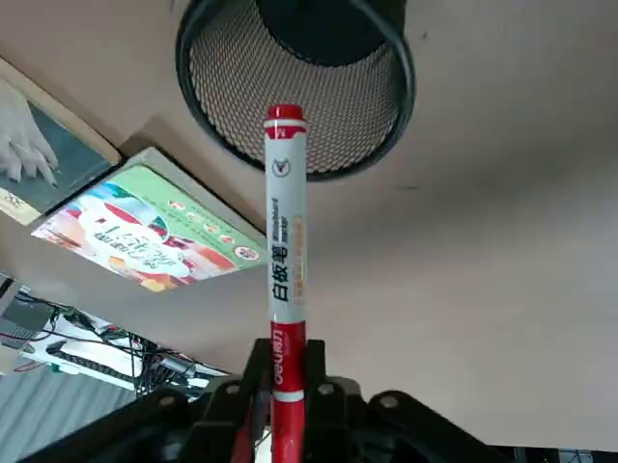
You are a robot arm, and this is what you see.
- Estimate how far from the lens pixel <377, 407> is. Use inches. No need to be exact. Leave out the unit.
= 4
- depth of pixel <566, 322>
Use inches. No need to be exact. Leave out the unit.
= 17
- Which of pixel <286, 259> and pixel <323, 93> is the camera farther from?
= pixel <323, 93>
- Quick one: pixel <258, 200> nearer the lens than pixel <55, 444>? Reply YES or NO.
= NO
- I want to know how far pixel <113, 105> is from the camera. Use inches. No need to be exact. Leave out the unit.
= 11
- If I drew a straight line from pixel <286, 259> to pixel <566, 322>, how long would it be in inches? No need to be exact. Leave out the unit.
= 17
